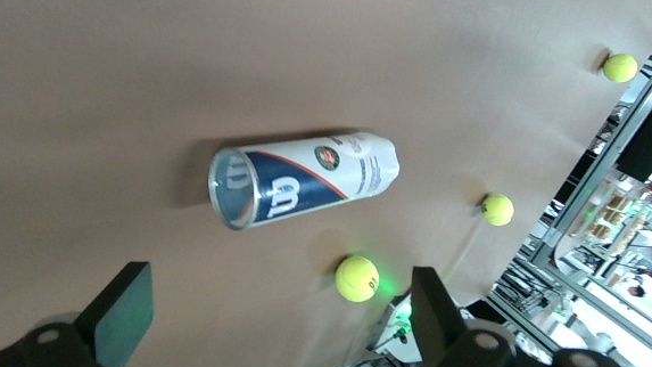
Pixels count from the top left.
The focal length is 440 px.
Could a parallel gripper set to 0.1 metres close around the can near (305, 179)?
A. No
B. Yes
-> B.
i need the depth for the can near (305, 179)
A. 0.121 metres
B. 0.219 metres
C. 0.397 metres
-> C.
